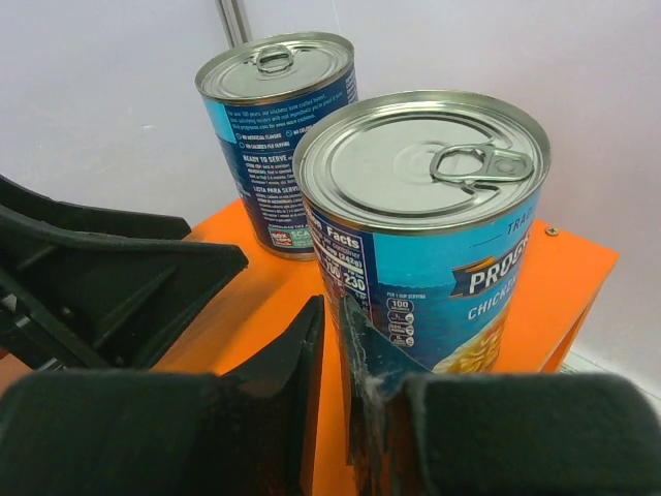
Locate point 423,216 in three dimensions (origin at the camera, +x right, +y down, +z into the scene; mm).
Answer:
(24, -10, 110)

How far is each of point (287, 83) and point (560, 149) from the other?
1.042ft

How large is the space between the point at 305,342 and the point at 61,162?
0.596m

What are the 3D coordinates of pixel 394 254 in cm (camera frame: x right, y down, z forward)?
(1.7, 0.1, 11.4)

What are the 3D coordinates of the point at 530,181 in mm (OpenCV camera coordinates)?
(56, -20, 114)

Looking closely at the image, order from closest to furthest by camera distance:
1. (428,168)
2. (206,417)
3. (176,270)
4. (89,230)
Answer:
(206,417) → (428,168) → (176,270) → (89,230)

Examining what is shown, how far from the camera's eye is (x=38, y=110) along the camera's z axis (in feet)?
1.653

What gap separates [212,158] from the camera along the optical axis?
2.324 ft

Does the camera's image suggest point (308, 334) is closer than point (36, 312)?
Yes

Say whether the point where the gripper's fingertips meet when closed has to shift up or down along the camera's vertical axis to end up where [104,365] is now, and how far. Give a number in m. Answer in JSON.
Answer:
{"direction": "down", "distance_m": 0.026}

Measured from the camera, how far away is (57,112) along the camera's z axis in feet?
1.699

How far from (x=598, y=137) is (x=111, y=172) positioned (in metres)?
0.619

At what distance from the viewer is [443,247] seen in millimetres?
109

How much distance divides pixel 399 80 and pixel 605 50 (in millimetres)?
218

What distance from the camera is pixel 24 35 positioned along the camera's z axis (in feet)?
1.525

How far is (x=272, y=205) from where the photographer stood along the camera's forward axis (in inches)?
9.04

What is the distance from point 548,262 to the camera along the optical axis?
0.769 feet

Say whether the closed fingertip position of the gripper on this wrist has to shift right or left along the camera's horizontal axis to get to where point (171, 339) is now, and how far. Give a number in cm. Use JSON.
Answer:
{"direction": "left", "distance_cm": 7.2}

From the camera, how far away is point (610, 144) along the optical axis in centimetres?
36.2

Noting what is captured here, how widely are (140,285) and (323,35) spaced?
0.167 meters

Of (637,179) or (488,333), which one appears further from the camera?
(637,179)

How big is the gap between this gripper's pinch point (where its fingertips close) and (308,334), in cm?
4.6

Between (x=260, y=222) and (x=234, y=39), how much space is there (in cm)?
51.1

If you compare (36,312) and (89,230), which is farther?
(89,230)

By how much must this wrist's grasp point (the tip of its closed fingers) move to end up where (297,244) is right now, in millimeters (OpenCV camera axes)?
(-22, -24, 101)

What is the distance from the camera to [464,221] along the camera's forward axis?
0.344 ft

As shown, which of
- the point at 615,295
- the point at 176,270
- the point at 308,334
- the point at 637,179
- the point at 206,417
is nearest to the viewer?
the point at 206,417
